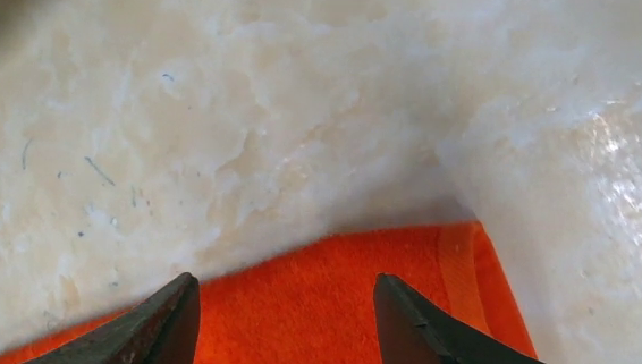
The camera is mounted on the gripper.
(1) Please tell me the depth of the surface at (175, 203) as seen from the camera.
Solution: Looks like 246mm.
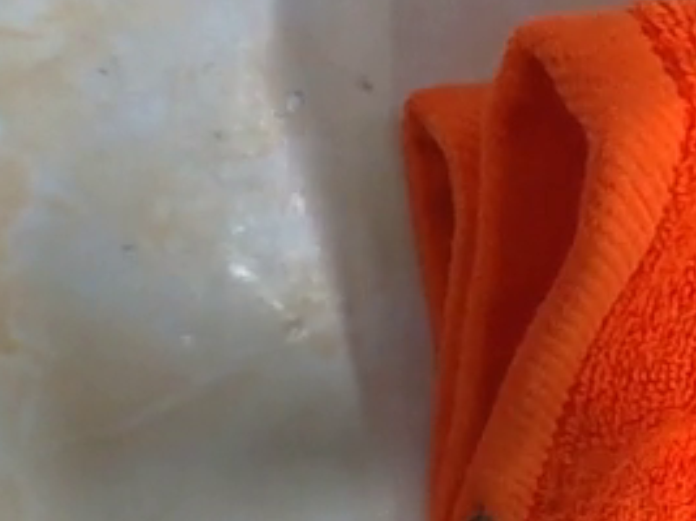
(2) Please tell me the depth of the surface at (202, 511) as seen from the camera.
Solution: Looks like 141mm.
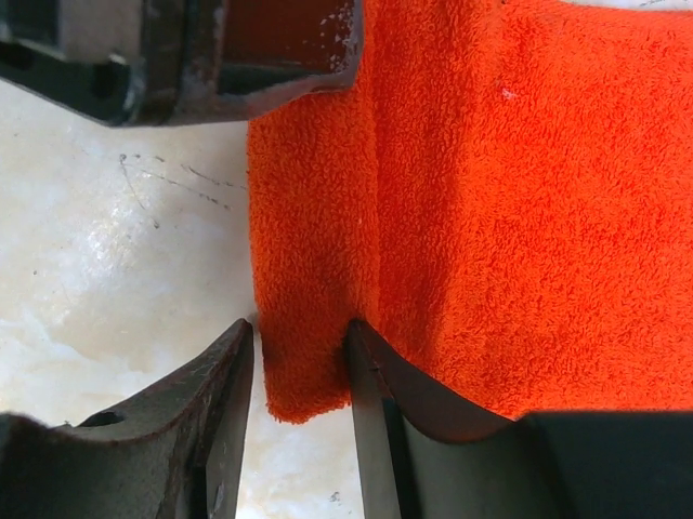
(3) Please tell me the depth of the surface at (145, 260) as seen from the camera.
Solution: Looks like 137mm.
